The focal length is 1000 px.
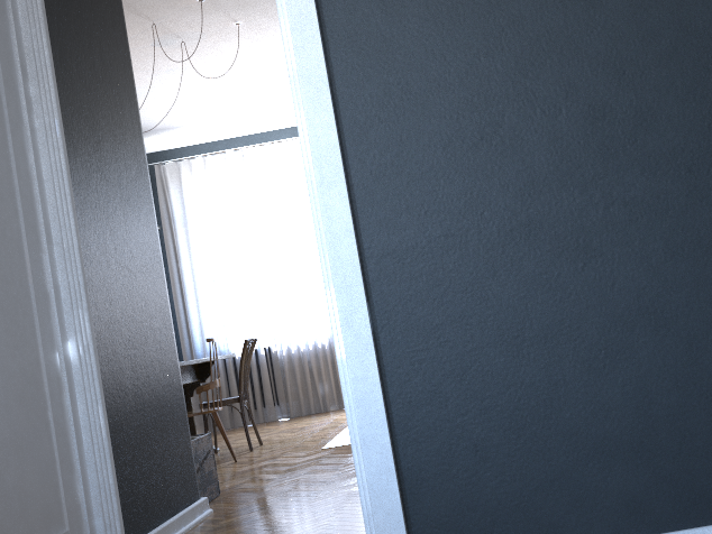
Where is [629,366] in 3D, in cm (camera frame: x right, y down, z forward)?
(67, 25, 241)

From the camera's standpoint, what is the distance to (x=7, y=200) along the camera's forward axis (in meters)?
3.33

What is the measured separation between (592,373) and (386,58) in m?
0.94

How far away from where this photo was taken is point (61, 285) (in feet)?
11.6

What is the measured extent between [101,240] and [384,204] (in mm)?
1841

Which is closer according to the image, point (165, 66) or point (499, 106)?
point (499, 106)

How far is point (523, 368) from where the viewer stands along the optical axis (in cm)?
244

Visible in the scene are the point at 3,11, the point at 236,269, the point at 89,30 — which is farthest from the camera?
the point at 236,269

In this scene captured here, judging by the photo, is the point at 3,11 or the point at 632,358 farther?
the point at 3,11

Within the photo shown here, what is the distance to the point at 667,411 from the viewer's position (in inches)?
94.3

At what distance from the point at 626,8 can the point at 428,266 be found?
0.82m

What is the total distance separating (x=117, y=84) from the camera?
179 inches

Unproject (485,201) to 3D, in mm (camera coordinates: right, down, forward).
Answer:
(325, -165, 2475)

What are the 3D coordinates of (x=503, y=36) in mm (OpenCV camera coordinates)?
(373, -584, 2489)

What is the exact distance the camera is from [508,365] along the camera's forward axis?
2447 mm

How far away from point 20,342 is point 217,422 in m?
3.64

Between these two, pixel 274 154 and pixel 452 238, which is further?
pixel 274 154

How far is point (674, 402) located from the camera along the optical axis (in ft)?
7.85

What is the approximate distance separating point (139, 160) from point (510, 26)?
8.46 feet

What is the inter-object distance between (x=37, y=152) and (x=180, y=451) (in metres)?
1.57

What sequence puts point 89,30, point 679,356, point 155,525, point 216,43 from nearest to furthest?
1. point 679,356
2. point 155,525
3. point 89,30
4. point 216,43

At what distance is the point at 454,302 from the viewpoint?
8.11 feet

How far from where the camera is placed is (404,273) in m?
2.49
